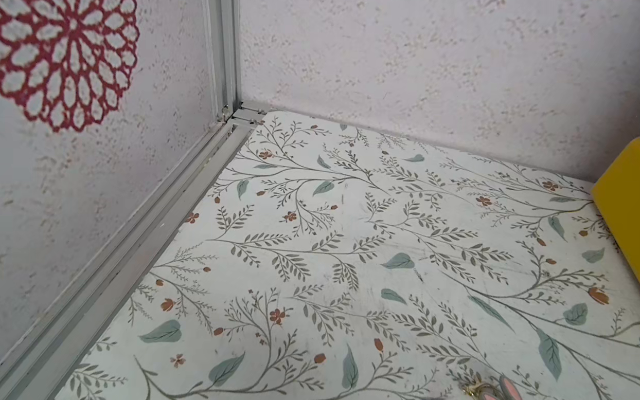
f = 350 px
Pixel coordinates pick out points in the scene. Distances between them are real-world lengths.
- dist the point at (x=252, y=343) to the point at (x=500, y=374): 19 centimetres.
- more distant: the point at (x=310, y=382) or the point at (x=293, y=227): The point at (x=293, y=227).
- camera range to the point at (x=252, y=343): 26 centimetres.
